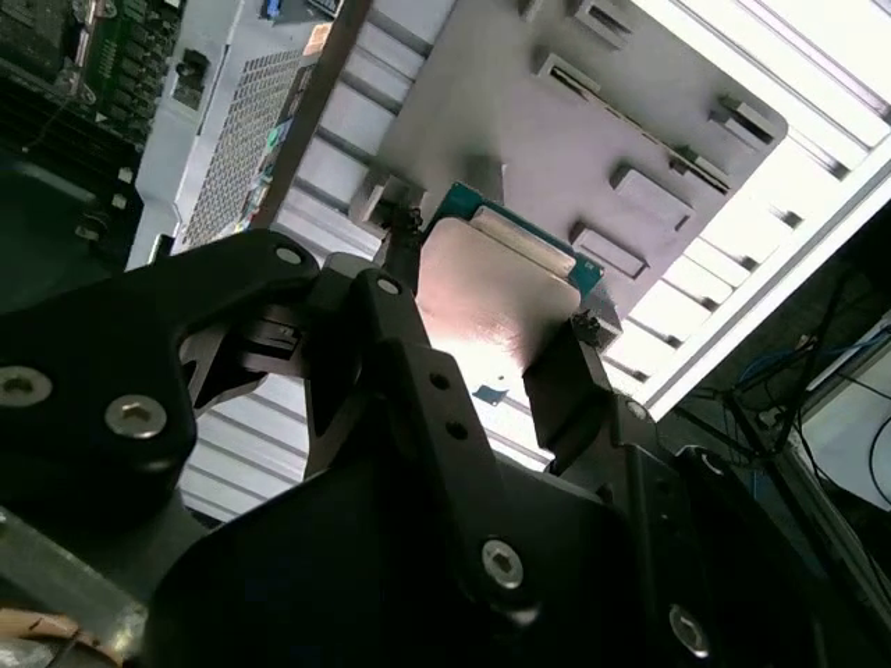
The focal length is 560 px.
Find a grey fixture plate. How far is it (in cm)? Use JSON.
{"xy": [478, 103], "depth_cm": 35.0}
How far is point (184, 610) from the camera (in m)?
0.052
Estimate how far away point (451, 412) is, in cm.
8.1
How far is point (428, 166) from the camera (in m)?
0.372
